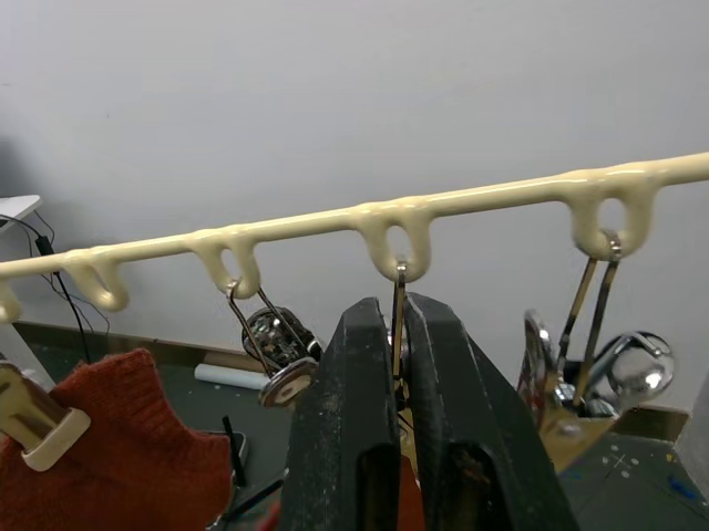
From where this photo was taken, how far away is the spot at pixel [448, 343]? ~7.7 cm
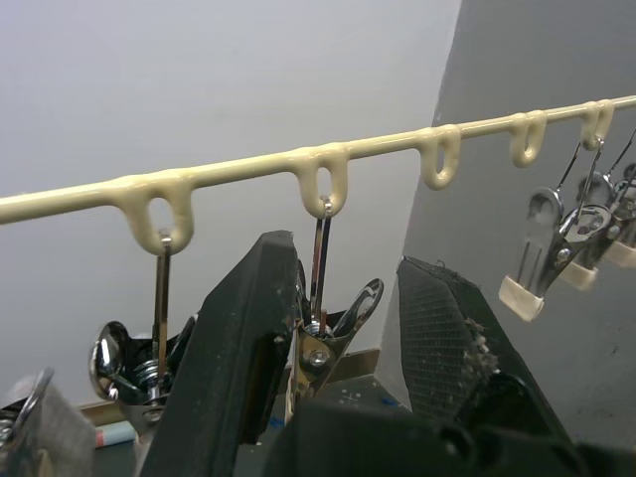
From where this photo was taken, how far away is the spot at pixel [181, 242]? ~10.4 cm
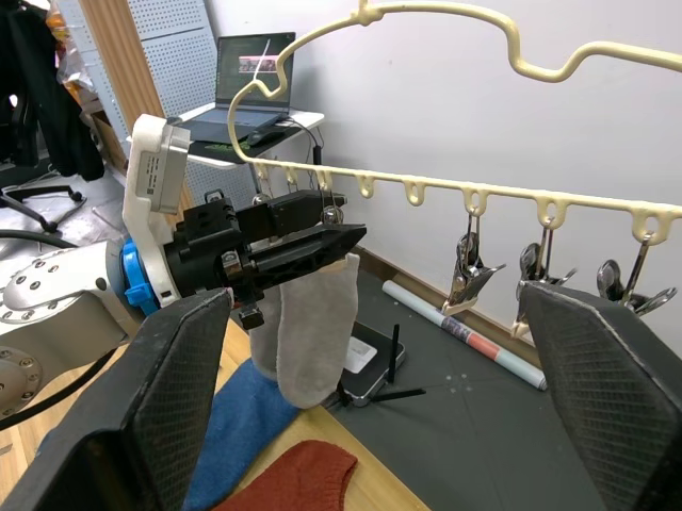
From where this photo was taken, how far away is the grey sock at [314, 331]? ~36.3 cm
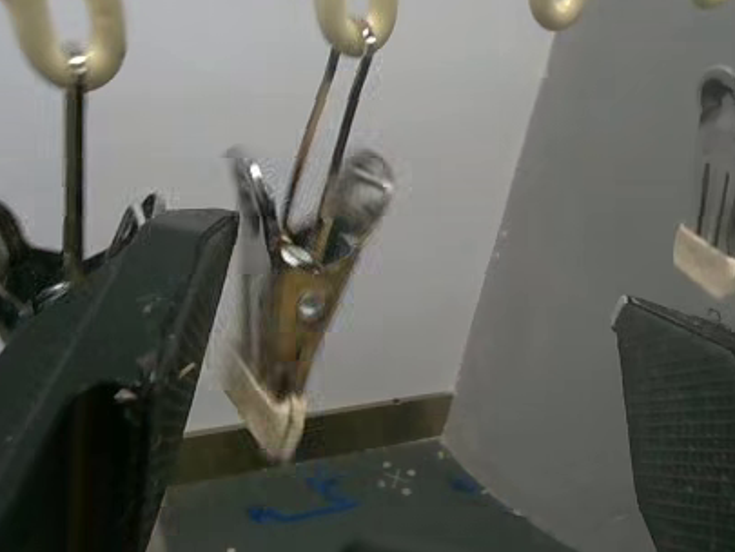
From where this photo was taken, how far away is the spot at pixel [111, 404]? ~6.5 cm
